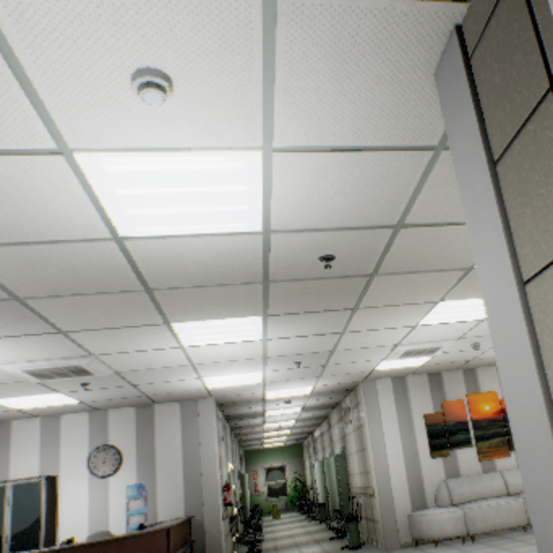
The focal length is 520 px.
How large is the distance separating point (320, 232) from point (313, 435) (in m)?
18.4

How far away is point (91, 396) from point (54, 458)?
1938 mm

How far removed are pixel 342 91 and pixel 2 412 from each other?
8.86 metres

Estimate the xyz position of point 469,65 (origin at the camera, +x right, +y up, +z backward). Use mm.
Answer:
(804, 865, -2108)

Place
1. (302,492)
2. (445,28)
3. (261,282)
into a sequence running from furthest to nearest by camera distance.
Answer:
(302,492) > (261,282) > (445,28)

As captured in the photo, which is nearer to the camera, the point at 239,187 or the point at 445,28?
the point at 445,28

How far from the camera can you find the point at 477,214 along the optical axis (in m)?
2.04

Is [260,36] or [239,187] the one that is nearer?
[260,36]

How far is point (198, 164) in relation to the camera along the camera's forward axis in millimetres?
3056

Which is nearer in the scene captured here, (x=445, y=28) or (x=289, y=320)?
(x=445, y=28)

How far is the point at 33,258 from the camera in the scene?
402 centimetres

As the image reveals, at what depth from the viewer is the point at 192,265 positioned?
14.2 ft

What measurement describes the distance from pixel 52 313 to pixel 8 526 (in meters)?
5.81

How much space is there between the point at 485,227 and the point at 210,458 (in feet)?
29.2

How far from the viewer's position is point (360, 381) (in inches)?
414

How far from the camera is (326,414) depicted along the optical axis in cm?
1548

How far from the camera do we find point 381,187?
338 cm

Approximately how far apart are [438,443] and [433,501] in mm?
1135

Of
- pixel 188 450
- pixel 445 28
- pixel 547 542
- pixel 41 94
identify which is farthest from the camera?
pixel 188 450

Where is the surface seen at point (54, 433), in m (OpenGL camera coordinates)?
(-3.91, -2.90, -10.06)

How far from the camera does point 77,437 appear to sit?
10.0 metres

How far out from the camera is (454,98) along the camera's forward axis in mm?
2220

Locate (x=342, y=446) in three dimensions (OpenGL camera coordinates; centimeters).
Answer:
(181, -456, -1342)
